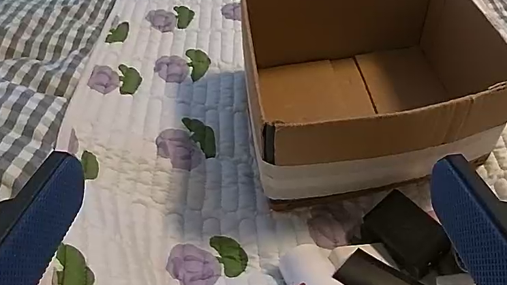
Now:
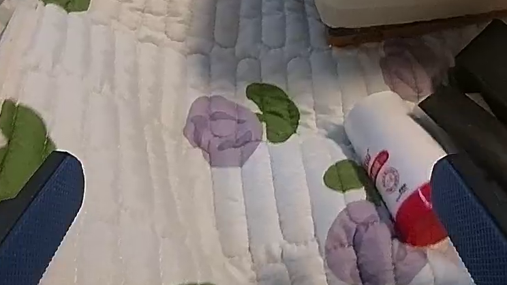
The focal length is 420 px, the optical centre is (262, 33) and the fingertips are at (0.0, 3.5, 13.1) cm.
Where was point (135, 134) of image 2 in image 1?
[137, 268]
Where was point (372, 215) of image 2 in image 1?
out of view
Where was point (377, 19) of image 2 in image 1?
[305, 194]
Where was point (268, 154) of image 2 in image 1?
[225, 284]
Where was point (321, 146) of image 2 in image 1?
[262, 280]
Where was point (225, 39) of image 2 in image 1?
[194, 205]
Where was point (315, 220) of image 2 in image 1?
out of view
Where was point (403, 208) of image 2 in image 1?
out of view
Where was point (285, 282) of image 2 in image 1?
out of view
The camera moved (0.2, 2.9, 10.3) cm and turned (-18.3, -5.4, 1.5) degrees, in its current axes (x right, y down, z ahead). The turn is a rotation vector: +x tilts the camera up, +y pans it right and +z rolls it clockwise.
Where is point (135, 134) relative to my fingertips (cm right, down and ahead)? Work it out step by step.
In image 1: (137, 268)
Lens distortion: too large to triangulate
Depth by eye ≈ 20.3 cm
Right of the camera ≈ -6.5 cm
Down from the camera ≈ 5.2 cm
From the fingertips = (right, down, depth) - fingertips = (-6.5, 5.2, 20.3) - (0.0, 3.5, 13.1) = (-6.5, 1.7, 7.2) cm
If I closed now, would that point be between the fingertips? no
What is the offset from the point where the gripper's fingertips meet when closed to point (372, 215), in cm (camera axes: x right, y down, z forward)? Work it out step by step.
In image 1: out of view, so can't triangulate
Depth by eye ≈ 16.5 cm
Right of the camera ≈ 4.8 cm
Down from the camera ≈ 7.9 cm
From the fingertips = (right, down, depth) - fingertips = (4.8, 7.9, 16.5) - (0.0, 3.5, 13.1) = (4.8, 4.4, 3.4) cm
If I closed now, would that point be between the fingertips? no
